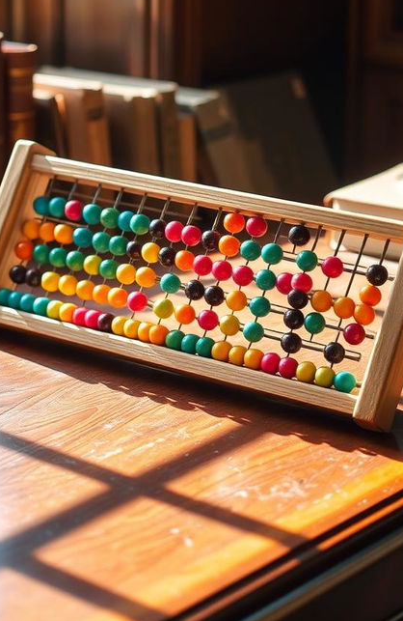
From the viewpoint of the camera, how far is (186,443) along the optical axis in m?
1.19

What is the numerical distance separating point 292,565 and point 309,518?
7 centimetres

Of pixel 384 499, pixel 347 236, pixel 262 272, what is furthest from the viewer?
pixel 347 236

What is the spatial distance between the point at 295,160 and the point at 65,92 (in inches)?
23.6

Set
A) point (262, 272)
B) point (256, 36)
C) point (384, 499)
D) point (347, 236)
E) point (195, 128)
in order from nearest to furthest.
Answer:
1. point (384, 499)
2. point (262, 272)
3. point (347, 236)
4. point (195, 128)
5. point (256, 36)

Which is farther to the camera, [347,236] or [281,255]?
[347,236]

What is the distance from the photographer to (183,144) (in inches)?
82.0

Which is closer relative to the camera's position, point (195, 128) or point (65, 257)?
point (65, 257)

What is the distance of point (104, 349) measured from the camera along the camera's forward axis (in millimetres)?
1355

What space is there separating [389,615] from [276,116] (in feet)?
4.64

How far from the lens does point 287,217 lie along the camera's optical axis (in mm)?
1262

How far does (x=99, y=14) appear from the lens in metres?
2.31

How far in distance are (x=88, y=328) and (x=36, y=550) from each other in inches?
16.2

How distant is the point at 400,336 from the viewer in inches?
46.9

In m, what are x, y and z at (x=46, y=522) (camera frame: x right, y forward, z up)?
(-0.12, 1.05, -0.17)

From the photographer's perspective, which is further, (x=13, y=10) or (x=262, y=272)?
(x=13, y=10)

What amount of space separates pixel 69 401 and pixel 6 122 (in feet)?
2.30

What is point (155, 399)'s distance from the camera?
1.30 metres

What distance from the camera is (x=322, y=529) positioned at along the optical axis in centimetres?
104

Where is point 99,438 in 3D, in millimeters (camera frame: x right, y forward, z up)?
(-94, 1200, -119)

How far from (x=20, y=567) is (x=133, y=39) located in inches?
58.2

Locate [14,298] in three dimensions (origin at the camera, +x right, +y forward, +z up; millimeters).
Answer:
(-206, 1421, 13)

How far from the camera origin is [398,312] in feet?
3.92
